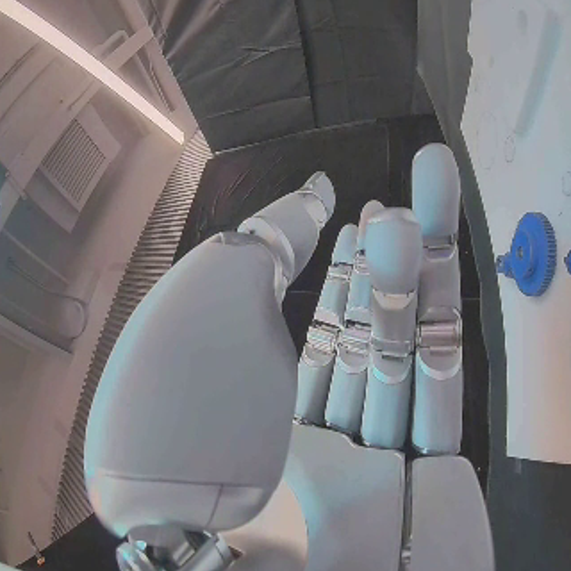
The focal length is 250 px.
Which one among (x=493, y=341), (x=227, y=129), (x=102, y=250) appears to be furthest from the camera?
(x=102, y=250)

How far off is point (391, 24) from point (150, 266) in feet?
4.863

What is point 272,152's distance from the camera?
1139 millimetres

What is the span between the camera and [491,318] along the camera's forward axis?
0.235m

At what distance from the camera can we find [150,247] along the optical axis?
49.49 inches

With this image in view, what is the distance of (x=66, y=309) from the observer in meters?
1.215

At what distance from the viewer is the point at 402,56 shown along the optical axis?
78.2 centimetres

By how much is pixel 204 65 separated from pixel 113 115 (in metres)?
1.169

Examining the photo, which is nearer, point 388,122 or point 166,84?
point 388,122

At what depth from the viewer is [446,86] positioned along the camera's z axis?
1.070 ft

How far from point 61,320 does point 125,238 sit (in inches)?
26.80

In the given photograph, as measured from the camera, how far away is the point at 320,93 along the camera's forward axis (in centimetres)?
99.0

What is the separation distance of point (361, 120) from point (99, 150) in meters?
1.845

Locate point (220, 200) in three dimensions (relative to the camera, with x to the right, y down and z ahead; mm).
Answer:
(-316, -331, 1125)

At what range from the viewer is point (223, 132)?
1216 millimetres

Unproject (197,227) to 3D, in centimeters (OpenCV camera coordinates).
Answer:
(-42.7, -22.5, 111.2)

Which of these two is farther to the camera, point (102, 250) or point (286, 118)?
point (102, 250)
